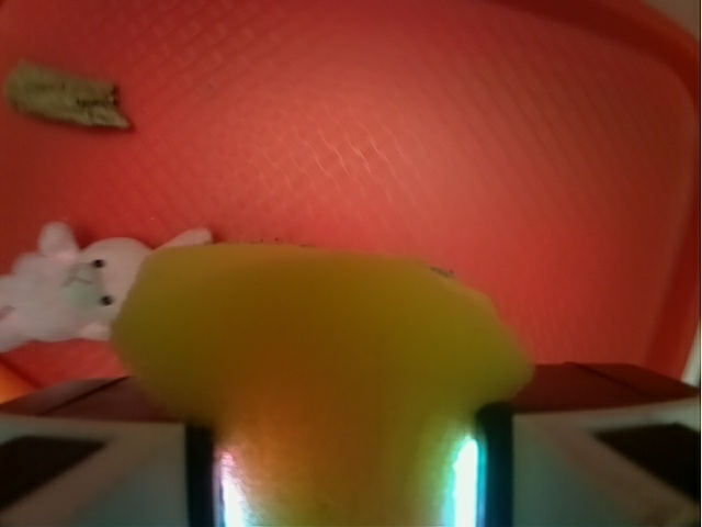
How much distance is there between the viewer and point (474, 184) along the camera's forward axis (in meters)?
0.177

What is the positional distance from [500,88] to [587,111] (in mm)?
49

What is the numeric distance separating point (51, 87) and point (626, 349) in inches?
13.23

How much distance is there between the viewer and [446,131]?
17.1cm

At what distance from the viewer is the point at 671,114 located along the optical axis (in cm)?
17.6

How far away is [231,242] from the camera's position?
174 mm

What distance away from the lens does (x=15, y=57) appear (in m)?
0.151

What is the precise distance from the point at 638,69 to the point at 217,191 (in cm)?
22.6

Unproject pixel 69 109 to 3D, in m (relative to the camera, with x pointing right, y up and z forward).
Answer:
(-0.121, 0.073, 0.155)

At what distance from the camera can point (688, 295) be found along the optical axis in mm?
187

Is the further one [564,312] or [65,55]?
[564,312]

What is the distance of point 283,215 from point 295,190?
1.3cm

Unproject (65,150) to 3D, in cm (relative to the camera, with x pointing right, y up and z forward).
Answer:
(-12.7, 5.6, 16.2)

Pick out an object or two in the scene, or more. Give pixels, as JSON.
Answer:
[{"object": "green sponge", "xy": [318, 362]}]

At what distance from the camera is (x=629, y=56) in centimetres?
16.7

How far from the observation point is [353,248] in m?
0.179
